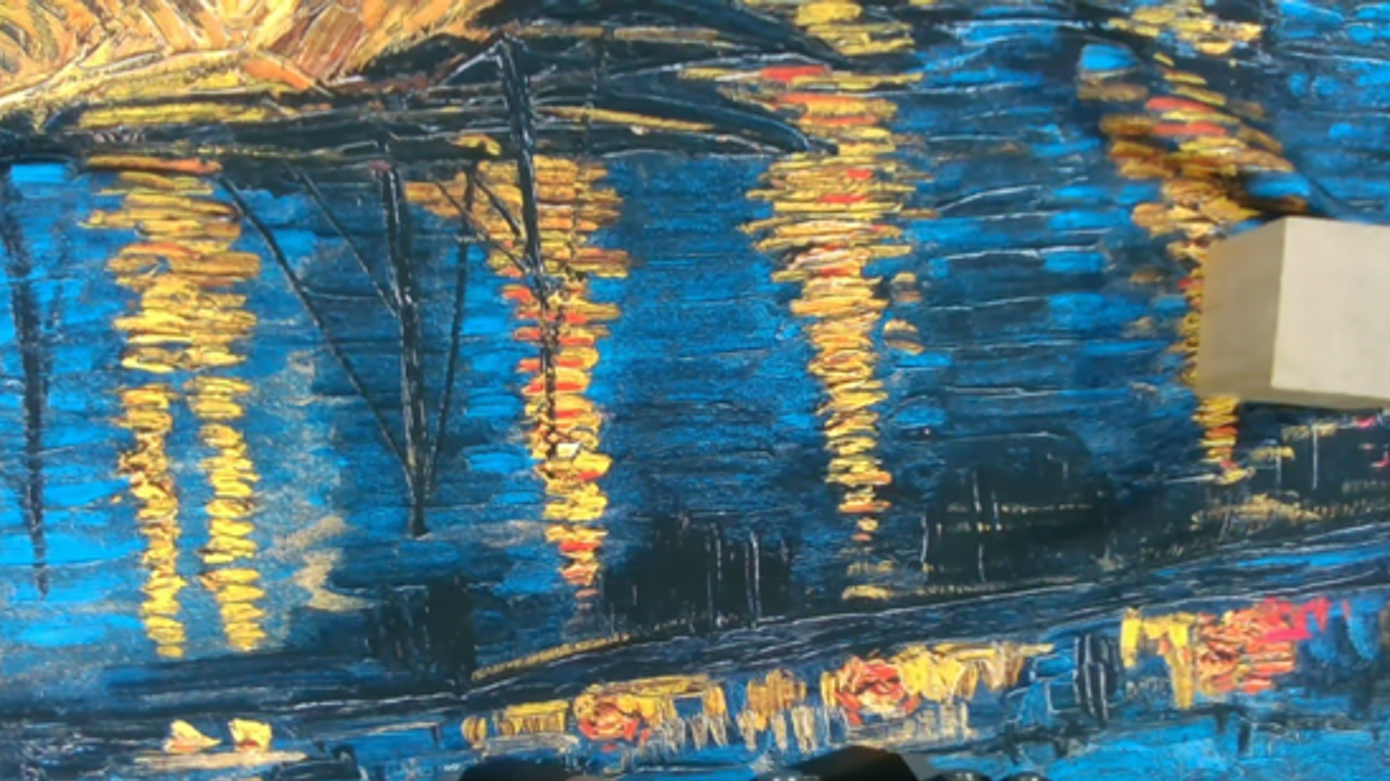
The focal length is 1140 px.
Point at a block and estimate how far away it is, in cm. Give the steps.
Position in the image: (1327, 305)
Opposite edges: (1318, 404), (1334, 222)
Span in pixels = √((1334 − 1318)² + (404 − 222)²) = 183 px
Physical span ≈ 6.2 cm
Distance from the camera = focal length × physical span / span in pixels = 1140 × 6.2 / 183 = 38.6 cm
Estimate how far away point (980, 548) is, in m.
0.451
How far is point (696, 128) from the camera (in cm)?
44.6
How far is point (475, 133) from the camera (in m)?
0.445
